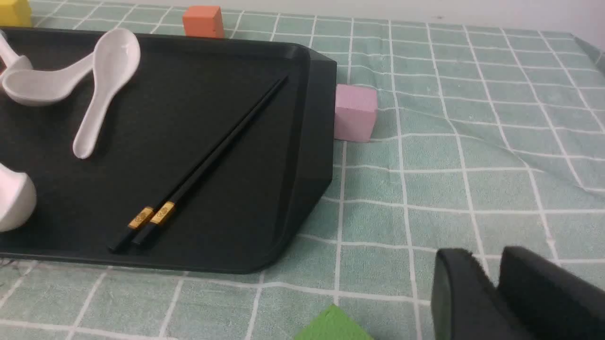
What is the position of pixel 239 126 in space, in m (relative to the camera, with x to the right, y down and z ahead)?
(-0.064, -0.046, 0.382)

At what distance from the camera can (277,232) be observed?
299 mm

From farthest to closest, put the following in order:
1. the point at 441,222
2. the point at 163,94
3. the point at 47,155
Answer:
the point at 163,94 → the point at 47,155 → the point at 441,222

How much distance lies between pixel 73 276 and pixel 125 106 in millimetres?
185

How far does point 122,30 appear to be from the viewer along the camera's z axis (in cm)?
43.4

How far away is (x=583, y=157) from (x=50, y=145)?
0.456 m

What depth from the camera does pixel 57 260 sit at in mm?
269

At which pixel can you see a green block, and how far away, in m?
(333,325), 0.217 m

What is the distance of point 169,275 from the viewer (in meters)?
0.273

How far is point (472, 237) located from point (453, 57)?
0.280 m

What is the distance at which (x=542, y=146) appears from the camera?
1.276 feet

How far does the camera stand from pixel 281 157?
0.357m

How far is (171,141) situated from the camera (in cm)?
36.6

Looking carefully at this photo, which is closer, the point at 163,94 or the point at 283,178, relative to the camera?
the point at 283,178

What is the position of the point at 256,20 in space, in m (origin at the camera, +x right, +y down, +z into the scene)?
(-0.071, -0.206, 0.560)

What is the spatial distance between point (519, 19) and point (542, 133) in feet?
0.818

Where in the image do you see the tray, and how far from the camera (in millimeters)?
(189, 94), 420 millimeters

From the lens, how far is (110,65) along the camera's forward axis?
0.418 m

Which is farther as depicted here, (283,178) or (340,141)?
(340,141)
